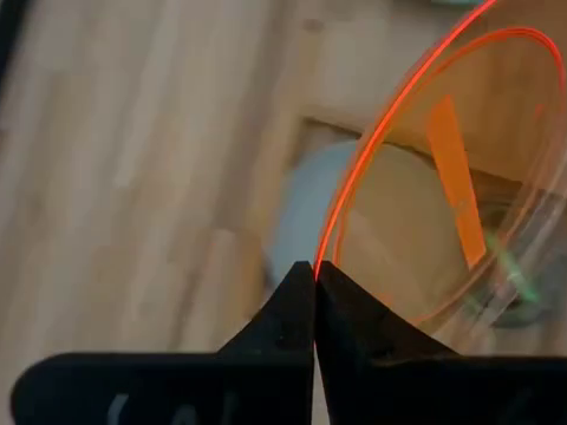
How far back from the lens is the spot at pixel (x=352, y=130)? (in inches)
Estimated at 16.9 in.
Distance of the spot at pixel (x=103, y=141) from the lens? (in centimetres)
The spot at pixel (x=103, y=141) sits about 39.7 cm away.
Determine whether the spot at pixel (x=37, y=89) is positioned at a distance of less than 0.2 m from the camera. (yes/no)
no
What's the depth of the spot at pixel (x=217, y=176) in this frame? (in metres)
I'd estimate 0.411 m.
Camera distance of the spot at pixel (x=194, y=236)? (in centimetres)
I'd estimate 40.3 cm.
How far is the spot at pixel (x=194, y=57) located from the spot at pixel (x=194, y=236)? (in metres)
Somewhere around 0.195 m.
